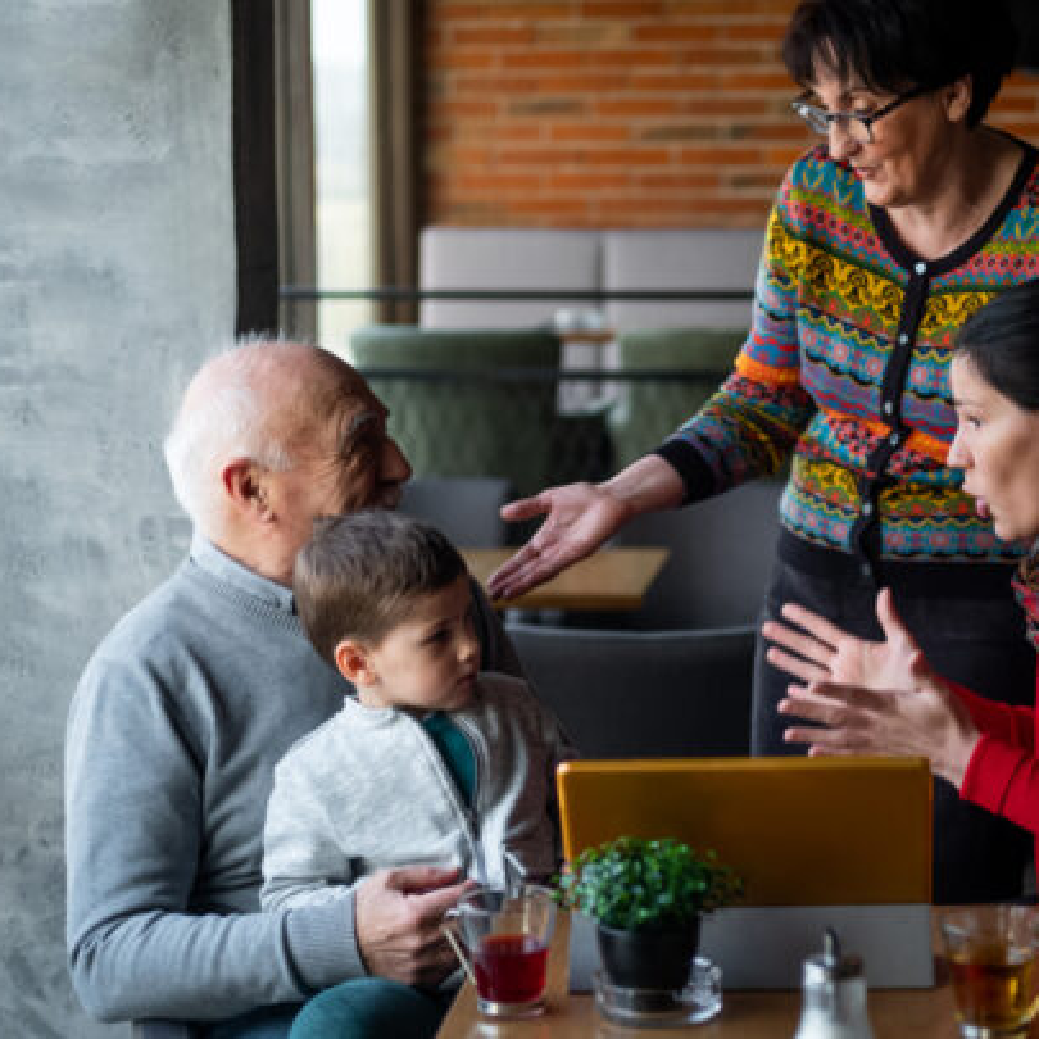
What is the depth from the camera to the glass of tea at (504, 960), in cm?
149.7
